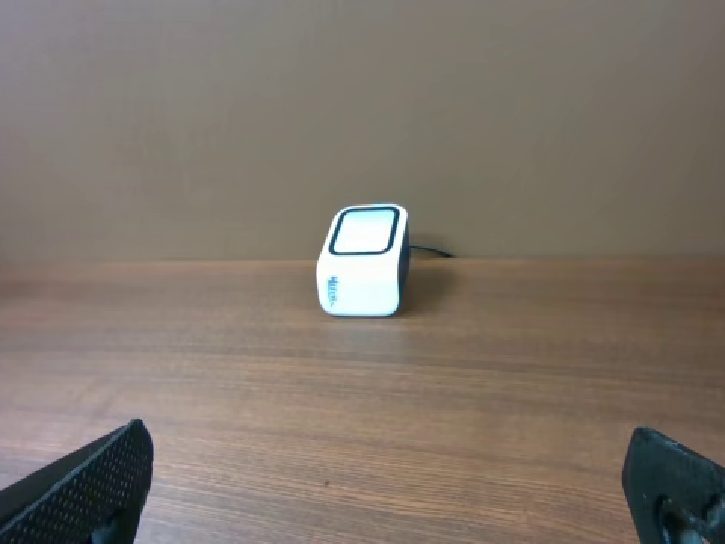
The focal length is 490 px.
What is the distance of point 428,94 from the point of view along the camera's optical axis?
0.563 metres

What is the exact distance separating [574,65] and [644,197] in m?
0.170

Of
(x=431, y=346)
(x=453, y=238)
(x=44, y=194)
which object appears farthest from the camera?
(x=44, y=194)

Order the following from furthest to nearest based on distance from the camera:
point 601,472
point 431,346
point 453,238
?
point 453,238, point 431,346, point 601,472

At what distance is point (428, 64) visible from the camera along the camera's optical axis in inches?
21.58

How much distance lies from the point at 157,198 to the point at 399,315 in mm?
427

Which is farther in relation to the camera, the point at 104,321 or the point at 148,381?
the point at 104,321

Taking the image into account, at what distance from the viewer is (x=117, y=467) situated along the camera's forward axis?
8.6 cm

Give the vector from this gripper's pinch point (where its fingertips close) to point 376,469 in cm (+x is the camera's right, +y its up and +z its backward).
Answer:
(0.6, -10.2, -24.3)

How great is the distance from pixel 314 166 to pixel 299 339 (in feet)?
0.807

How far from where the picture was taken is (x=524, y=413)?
0.364m

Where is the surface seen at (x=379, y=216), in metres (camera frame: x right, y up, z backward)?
(0.021, 0.063, -0.564)

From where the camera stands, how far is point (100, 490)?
8.1 cm

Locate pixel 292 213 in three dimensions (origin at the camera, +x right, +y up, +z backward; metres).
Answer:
(-0.095, 0.080, -0.681)

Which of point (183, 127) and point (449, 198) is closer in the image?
point (449, 198)

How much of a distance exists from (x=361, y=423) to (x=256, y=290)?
0.298 meters

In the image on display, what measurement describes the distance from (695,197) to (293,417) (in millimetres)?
492

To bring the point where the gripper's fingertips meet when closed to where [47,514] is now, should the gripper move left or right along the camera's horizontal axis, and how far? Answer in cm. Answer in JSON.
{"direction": "left", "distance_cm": 4.8}

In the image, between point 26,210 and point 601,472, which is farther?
point 26,210

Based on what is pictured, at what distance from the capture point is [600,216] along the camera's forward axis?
567mm

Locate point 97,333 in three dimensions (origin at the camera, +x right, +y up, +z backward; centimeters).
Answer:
(-30.7, -7.1, -58.3)

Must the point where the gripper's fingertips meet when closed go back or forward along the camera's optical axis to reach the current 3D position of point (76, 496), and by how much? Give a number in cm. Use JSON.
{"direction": "back", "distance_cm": 2.0}

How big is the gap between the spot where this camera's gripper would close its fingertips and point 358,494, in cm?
25.2

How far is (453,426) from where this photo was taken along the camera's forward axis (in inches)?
14.28

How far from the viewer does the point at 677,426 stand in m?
0.329

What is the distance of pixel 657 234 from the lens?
0.557 m

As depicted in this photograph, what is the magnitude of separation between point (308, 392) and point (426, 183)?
1.013ft
